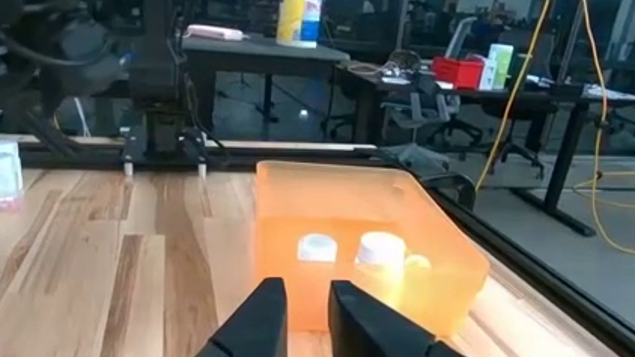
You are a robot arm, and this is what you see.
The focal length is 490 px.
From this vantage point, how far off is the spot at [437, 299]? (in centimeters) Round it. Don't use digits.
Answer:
Thirty-nine centimetres
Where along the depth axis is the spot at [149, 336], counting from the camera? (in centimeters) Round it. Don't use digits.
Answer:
Thirty-six centimetres
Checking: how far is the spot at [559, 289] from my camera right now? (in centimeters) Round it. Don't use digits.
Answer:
Forty-nine centimetres
